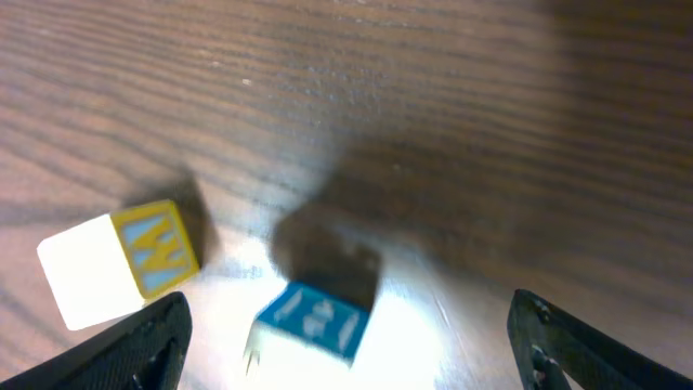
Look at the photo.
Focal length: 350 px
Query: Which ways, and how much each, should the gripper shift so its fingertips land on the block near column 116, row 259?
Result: 6.8 centimetres left, 0.9 centimetres up, 1.5 centimetres forward.
